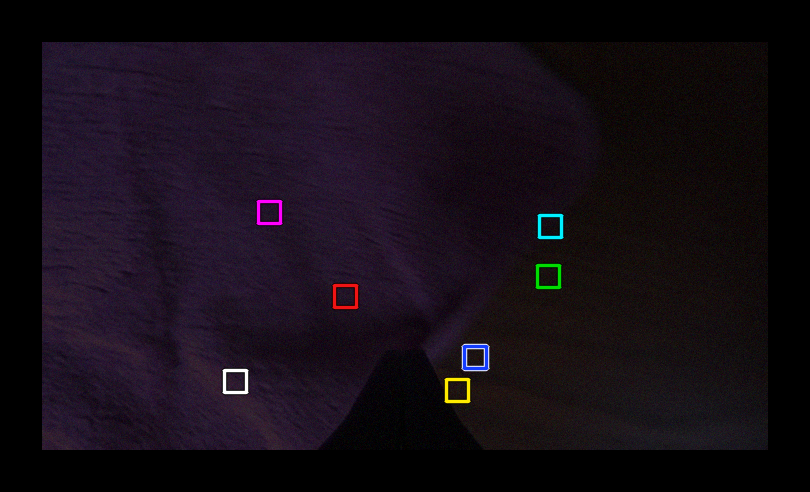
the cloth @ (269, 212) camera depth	14.8 cm
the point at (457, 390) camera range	17.2 cm
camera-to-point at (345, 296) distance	15.5 cm
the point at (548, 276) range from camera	16.4 cm
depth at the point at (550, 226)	16.0 cm
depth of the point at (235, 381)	15.9 cm
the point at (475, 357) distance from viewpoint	16.9 cm
